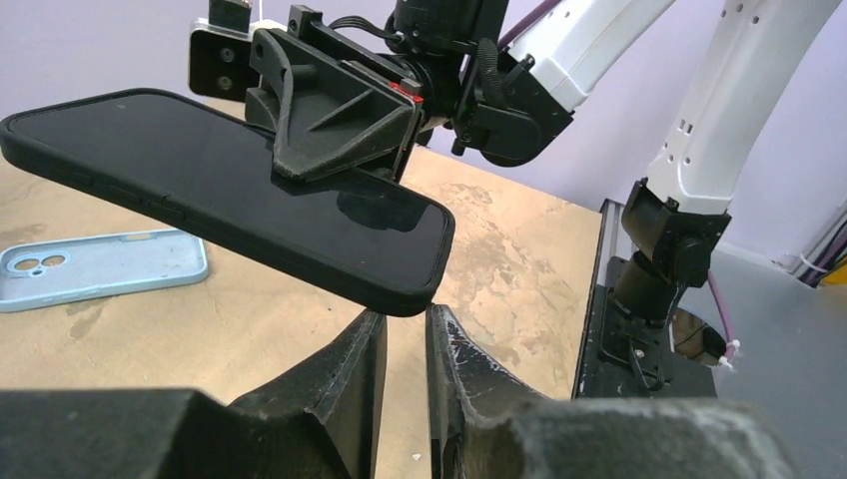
Along the approach direction, how far must the gripper still advance to reach the light blue case near (95, 266)? [cm] Format: JSON -> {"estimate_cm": 15.8}
Looking down from my wrist, is the glossy black case near (348, 232) off to my left? Format: JSON -> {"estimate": true}
How far must I translate sideways so my jaws align with the light blue case near (95, 266)? [cm] Format: JSON Count right as positive. -> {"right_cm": -28.9}
What's the along-axis gap between the gripper tips and the glossy black case near (348, 232)? [cm] Format: JSON -> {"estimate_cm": 2.2}
